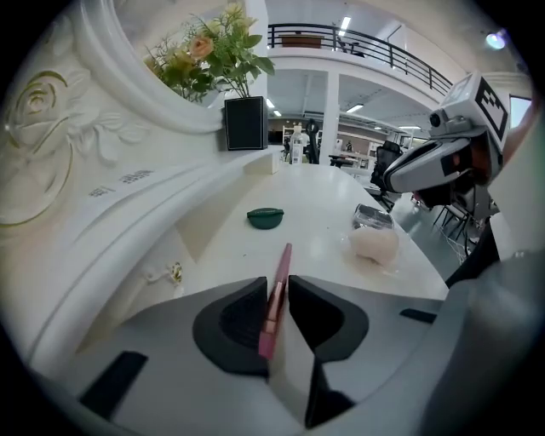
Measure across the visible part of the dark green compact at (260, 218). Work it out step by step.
Real size ≈ 5.2 cm
Edge pixels: (247, 218), (282, 218)
Size in the image = 282 - 247 = 35 px
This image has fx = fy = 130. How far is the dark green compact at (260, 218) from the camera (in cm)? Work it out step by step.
Depth = focal length · real size / size in the image = 130 · 5.2 / 35 = 19.3 cm
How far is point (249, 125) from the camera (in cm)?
24.5
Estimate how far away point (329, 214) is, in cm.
21.9
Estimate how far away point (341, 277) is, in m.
0.116
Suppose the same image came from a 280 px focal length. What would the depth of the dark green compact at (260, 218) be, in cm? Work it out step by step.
Depth = focal length · real size / size in the image = 280 · 5.2 / 35 = 41.6 cm
